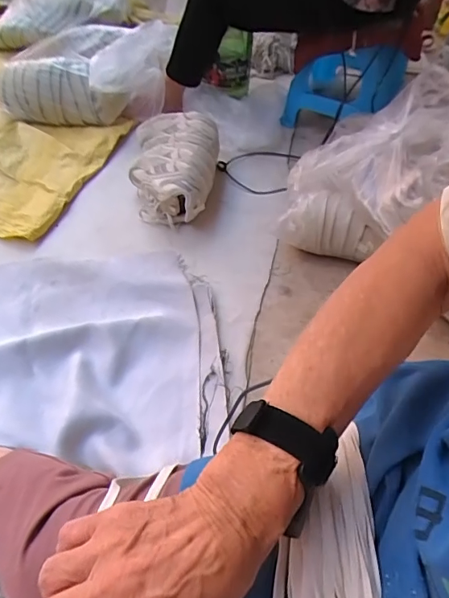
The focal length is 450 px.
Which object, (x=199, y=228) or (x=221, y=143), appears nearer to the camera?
(x=199, y=228)

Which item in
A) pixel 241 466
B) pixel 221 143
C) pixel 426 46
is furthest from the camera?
pixel 426 46

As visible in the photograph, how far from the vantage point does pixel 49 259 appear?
0.990m

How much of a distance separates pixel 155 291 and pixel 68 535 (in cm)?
69.3

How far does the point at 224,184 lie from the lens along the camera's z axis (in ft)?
3.973

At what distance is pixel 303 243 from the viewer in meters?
1.032

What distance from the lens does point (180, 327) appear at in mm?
879

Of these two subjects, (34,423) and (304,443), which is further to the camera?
(34,423)

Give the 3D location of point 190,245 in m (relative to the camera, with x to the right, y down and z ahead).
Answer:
(-0.080, -0.126, 1.065)

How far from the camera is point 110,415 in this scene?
0.747 meters

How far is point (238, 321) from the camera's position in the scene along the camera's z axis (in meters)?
0.913

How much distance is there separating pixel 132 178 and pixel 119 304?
0.379m

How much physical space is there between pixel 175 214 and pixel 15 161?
477mm

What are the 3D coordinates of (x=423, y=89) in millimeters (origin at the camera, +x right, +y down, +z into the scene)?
(415, -436, 943)

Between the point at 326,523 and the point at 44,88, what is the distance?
140.7cm

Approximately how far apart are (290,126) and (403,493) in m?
1.334

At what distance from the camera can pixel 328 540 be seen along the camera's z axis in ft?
1.001

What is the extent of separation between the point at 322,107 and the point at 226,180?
439mm

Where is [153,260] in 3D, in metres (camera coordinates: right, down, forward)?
(-0.162, -0.089, 1.030)

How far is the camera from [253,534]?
24.6 centimetres

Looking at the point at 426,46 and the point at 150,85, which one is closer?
the point at 150,85

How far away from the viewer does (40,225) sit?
1052 mm

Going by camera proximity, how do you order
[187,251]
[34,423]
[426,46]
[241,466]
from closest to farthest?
[241,466] < [34,423] < [187,251] < [426,46]
